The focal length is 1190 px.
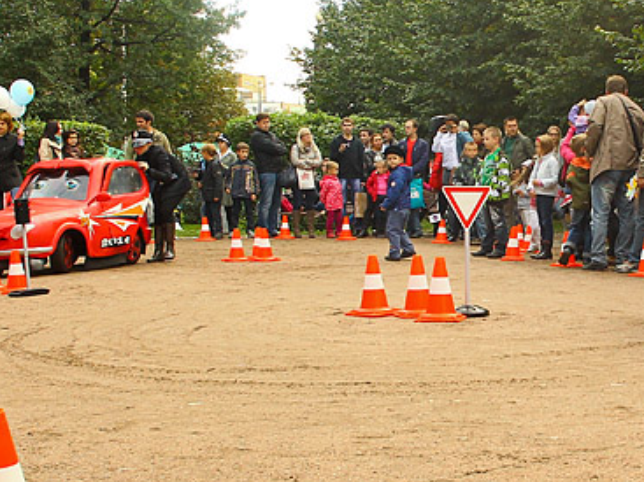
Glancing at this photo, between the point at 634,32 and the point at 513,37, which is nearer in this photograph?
the point at 634,32

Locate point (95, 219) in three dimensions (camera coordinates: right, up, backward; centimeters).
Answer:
(-308, 30, -1671)

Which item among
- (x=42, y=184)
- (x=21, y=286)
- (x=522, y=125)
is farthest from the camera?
(x=522, y=125)

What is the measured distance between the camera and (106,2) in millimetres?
43655

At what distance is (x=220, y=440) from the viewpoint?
20.2 ft

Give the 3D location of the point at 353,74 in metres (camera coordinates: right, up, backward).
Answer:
(1.20, 6.31, -44.92)

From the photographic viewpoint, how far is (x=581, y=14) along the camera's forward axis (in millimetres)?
30869

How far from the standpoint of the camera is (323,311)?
11.4 metres

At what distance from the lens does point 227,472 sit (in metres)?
5.49

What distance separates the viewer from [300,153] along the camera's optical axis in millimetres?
23304

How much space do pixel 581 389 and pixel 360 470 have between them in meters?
2.20

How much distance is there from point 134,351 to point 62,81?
3299 cm

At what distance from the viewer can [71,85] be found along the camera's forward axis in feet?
135

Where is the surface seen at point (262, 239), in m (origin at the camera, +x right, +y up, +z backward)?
(-0.87, 0.03, -17.81)

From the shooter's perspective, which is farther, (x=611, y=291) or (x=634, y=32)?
(x=634, y=32)

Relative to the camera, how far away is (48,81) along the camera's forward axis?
133ft

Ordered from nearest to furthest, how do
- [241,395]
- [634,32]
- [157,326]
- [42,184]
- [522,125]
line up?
[241,395], [157,326], [42,184], [634,32], [522,125]

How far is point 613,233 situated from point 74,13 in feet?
103

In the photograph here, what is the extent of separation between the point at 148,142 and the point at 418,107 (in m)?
22.0

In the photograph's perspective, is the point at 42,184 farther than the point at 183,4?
No

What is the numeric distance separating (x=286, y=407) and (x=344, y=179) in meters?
16.2

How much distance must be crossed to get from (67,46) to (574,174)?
28.9 metres

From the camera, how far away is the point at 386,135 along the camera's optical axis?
2146cm
